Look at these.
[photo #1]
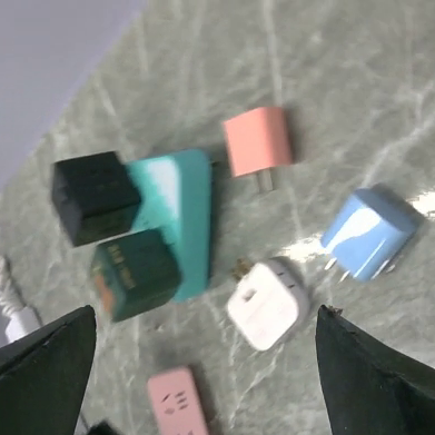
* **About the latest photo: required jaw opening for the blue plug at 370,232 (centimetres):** 6
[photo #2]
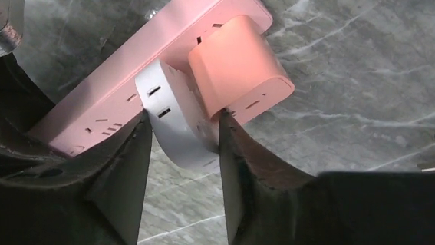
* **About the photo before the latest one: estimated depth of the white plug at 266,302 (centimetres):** 35
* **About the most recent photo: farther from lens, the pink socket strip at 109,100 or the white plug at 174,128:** pink socket strip
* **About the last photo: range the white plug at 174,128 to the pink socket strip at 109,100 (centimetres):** 6
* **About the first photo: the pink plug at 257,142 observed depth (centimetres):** 31
